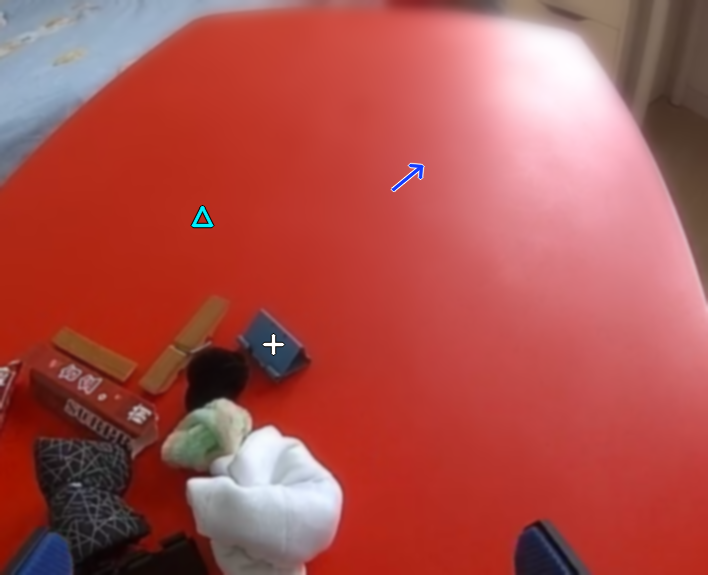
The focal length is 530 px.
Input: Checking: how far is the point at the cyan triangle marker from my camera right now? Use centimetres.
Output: About 32.8 cm.
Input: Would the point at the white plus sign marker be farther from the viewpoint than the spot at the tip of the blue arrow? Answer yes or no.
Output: No.
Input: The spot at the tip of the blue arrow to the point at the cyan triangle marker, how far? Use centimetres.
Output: About 14.7 cm.
